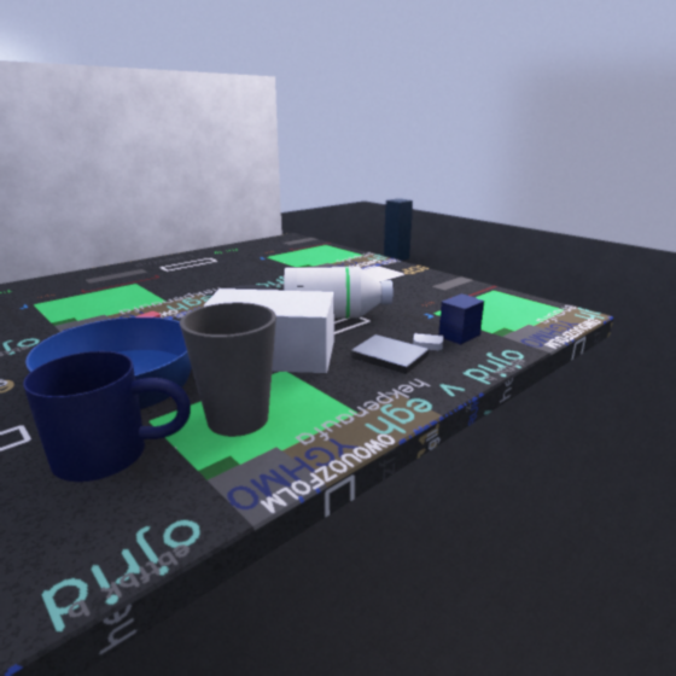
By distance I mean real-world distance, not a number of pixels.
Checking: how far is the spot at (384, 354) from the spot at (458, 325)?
101 mm.
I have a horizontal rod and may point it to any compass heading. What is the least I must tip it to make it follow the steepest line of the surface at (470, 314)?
89 deg.
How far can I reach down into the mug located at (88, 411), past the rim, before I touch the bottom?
65 mm.
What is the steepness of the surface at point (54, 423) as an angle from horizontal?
89 deg.
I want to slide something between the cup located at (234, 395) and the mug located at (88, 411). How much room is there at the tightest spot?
17 mm.
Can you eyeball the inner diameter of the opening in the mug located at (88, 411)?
68 mm.
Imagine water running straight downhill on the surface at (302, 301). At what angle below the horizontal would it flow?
0 deg.
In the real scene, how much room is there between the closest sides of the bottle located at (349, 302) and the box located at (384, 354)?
55 mm.
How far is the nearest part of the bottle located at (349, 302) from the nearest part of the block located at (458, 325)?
72 mm.
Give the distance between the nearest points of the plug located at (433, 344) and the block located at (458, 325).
9 mm.
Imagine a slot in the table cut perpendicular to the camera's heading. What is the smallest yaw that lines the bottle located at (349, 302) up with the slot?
2 deg.
